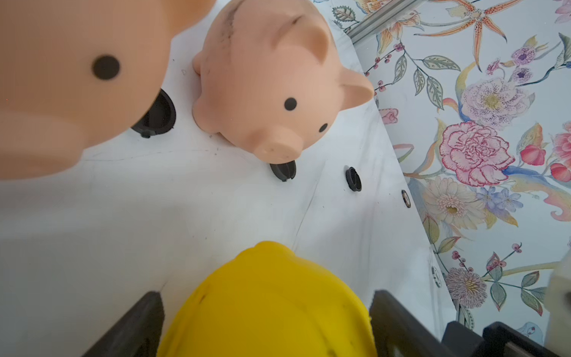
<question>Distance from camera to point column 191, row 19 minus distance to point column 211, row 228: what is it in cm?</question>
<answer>Just about -9.4 centimetres.</answer>
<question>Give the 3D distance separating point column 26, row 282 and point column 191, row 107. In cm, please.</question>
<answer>Roughly 13.1 centimetres.</answer>
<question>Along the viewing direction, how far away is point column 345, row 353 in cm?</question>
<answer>The camera is 9.2 centimetres from point column 345, row 353.</answer>
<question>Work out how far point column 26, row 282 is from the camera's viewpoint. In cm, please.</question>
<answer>It's 9.5 centimetres away.</answer>
